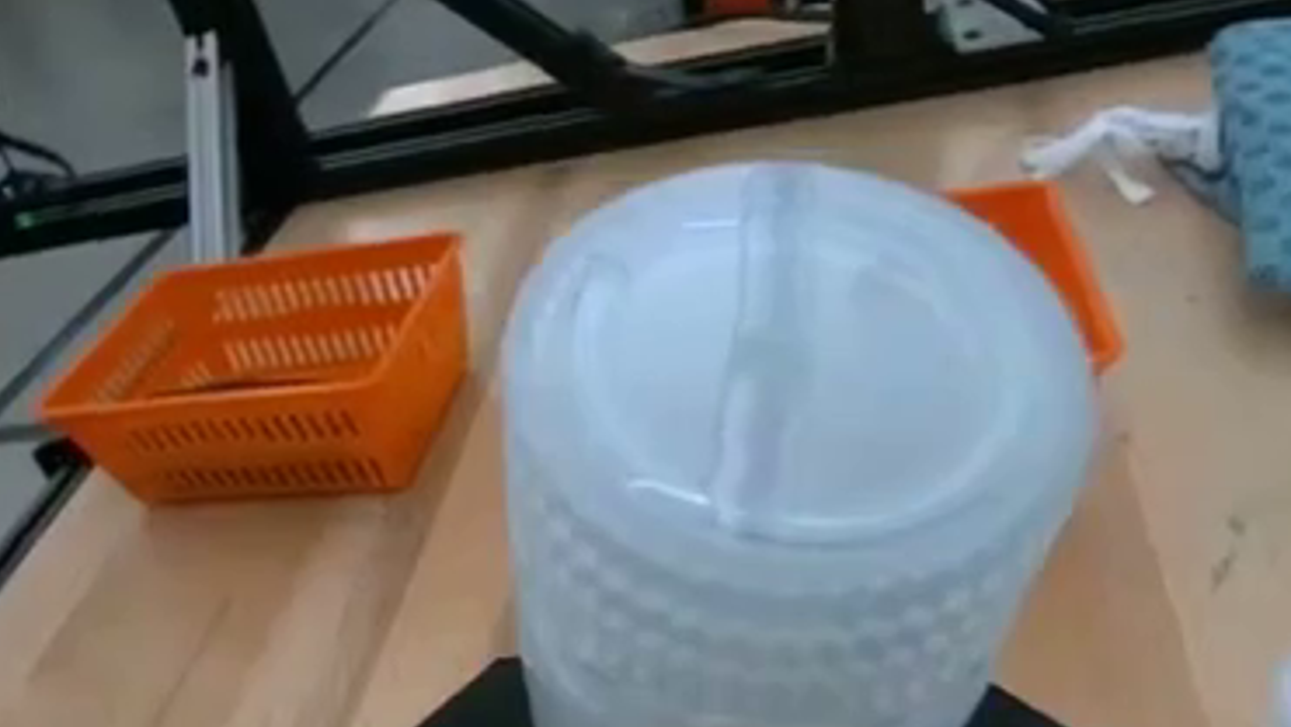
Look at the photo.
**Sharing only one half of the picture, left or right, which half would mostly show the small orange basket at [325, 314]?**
left

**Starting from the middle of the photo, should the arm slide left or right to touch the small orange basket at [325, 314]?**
left

